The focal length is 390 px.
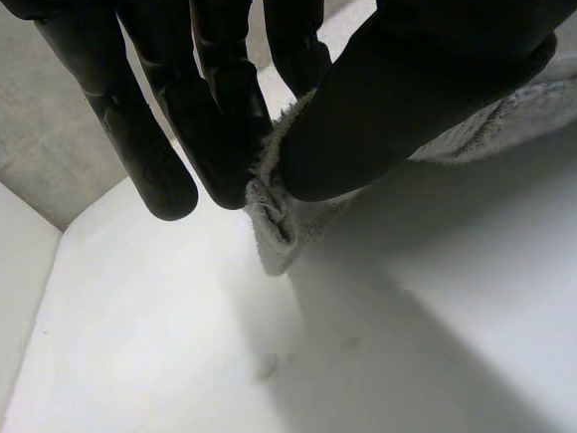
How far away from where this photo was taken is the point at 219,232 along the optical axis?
0.37 meters

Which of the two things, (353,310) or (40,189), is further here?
(40,189)

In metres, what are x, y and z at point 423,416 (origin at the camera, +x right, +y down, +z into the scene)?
(0.056, 0.084, 0.165)

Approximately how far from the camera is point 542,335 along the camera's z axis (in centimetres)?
16.4

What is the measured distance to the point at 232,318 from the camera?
0.27 metres

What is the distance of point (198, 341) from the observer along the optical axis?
273 mm

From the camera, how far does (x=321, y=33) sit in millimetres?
686

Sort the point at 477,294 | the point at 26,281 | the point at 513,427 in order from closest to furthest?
the point at 513,427, the point at 477,294, the point at 26,281

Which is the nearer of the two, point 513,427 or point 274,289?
point 513,427

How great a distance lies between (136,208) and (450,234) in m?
0.45

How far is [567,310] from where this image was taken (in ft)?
0.54

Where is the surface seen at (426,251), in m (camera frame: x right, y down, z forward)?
(0.078, 0.020, 0.224)

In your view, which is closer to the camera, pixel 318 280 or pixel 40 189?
pixel 318 280

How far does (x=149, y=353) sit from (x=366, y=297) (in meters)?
0.18

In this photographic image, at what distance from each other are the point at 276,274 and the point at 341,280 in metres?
0.05

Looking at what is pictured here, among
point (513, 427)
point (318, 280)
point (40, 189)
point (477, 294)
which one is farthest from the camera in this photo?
point (40, 189)

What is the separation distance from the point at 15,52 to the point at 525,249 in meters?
0.71

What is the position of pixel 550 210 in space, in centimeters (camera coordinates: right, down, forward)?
(13.5, -0.3, 20.3)

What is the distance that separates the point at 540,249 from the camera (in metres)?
0.19

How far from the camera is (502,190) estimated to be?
226 millimetres

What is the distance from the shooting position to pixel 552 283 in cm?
17.6

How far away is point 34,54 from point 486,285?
68.9 centimetres

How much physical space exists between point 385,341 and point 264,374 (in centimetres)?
7.3
